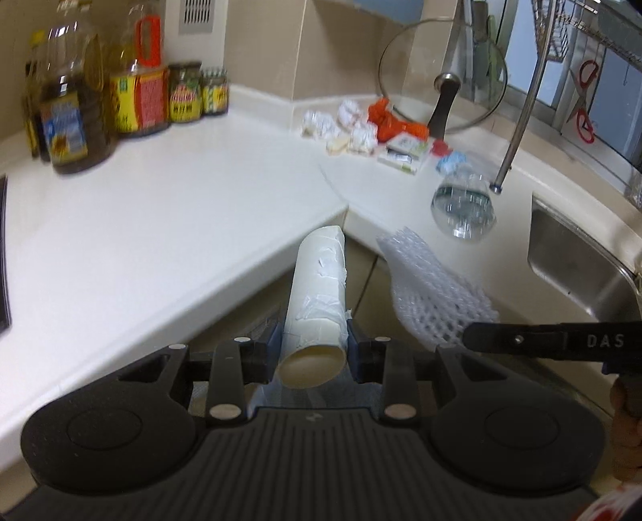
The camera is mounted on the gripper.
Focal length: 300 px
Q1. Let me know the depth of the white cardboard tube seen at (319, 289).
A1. 164 mm or so.

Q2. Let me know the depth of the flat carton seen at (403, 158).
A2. 462 mm or so.

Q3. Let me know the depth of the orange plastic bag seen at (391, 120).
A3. 505 mm or so.

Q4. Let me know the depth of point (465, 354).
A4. 85 mm or so.

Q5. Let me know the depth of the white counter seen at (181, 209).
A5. 306 mm or so.

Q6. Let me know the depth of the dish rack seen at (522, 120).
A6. 391 mm or so.

